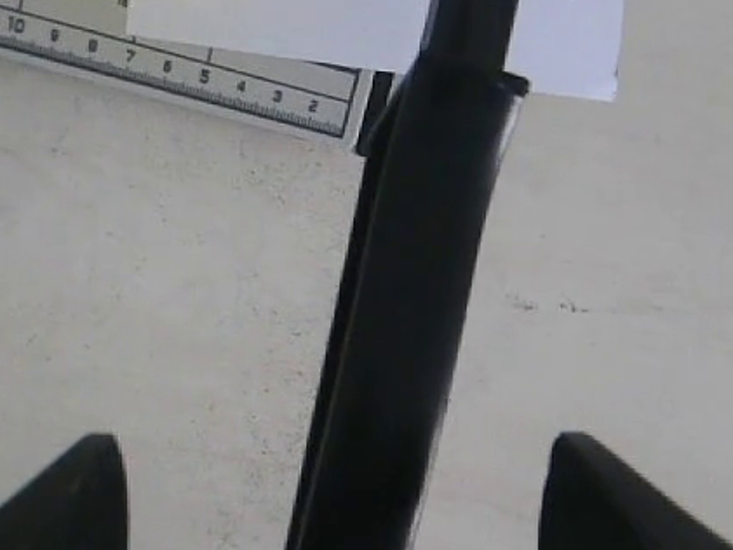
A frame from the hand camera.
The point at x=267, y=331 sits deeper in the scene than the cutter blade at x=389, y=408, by one hundred eighty-three millimetres.
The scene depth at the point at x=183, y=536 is two hundred eighty-eight millimetres.
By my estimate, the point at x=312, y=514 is ninety-seven millimetres from the camera.
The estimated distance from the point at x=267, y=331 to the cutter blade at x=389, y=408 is one hundred eighty-six millimetres.
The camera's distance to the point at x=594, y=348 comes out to two hundred eighty-seven millimetres.
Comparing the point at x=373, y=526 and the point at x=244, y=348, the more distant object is the point at x=244, y=348.
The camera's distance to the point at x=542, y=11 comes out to two hundred thirty-three millimetres.
